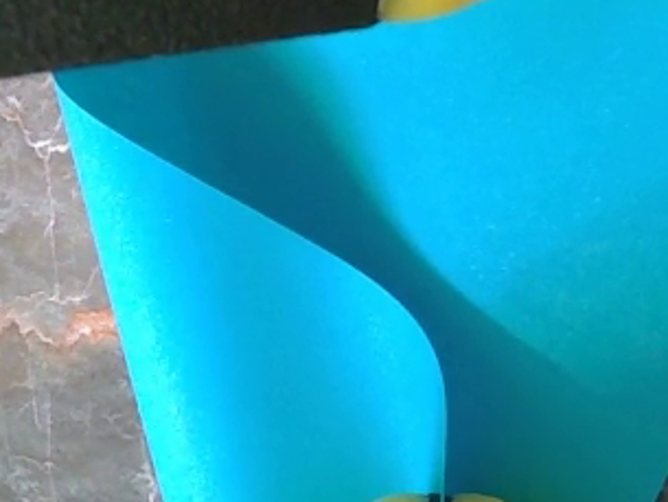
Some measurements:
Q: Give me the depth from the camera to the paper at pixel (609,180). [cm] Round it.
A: 8 cm
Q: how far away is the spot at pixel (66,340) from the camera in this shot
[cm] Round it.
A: 15 cm
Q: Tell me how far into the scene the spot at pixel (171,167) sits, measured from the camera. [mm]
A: 119 mm
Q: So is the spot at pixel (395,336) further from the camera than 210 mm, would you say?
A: No
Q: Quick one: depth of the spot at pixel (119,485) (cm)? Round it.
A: 14 cm
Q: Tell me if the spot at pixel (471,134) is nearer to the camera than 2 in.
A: No
